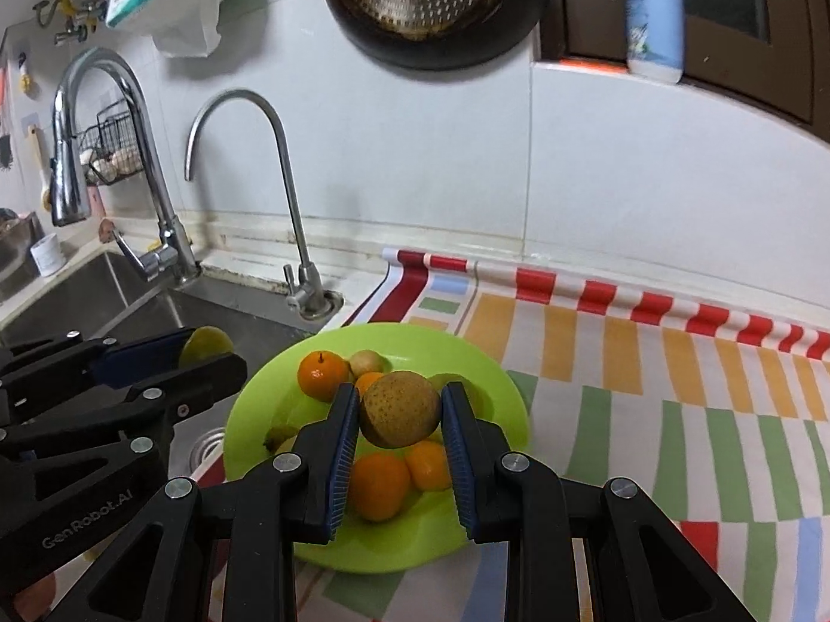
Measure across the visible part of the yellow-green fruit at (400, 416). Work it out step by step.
Physical size ≈ 2.3 cm
Endpoints: (400, 370), (400, 447)
Apparent size = 447 - 370 = 77 px
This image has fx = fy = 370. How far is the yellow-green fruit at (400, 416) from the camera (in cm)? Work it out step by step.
Distance from the camera = focal length · physical size / apparent size = 370 · 2.3 / 77 = 11.1 cm
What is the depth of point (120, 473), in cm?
6.5
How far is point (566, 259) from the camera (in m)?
0.365
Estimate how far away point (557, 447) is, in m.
0.234
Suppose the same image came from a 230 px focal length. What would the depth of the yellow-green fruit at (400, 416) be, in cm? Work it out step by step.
Distance from the camera = focal length · physical size / apparent size = 230 · 2.3 / 77 = 6.9 cm
